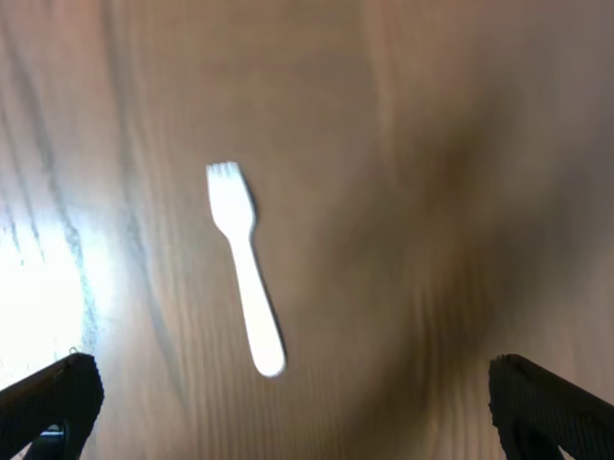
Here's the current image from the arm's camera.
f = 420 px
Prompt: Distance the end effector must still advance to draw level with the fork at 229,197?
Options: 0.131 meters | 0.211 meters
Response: 0.211 meters

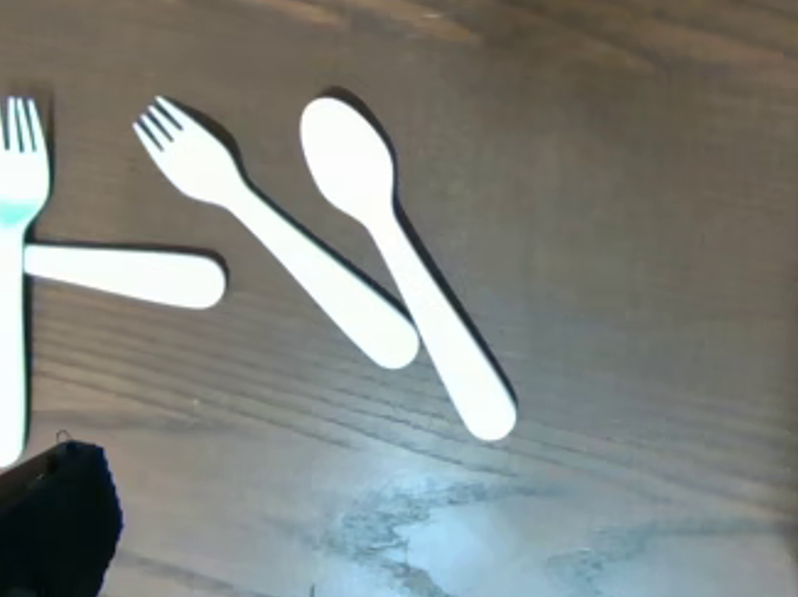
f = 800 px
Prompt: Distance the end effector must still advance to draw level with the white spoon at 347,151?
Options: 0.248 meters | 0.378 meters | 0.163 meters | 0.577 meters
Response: 0.248 meters

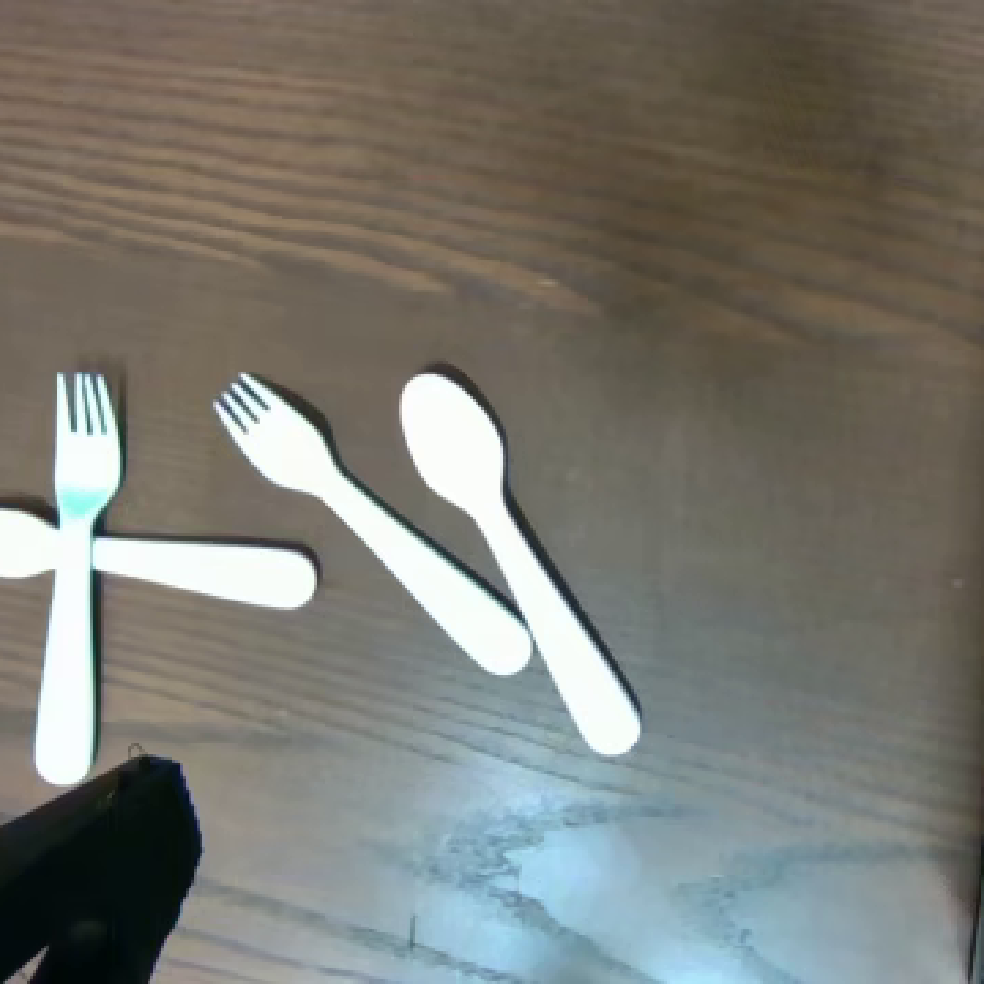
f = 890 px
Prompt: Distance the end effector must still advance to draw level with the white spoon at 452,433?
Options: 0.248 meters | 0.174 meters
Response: 0.248 meters

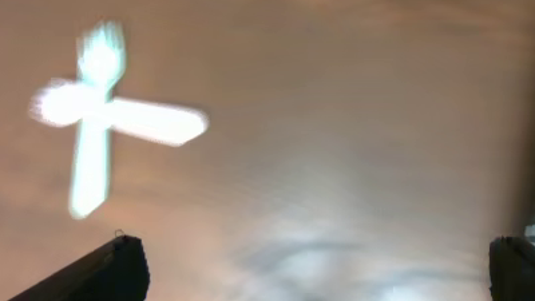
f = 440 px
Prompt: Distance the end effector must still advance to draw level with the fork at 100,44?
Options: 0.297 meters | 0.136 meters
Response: 0.297 meters

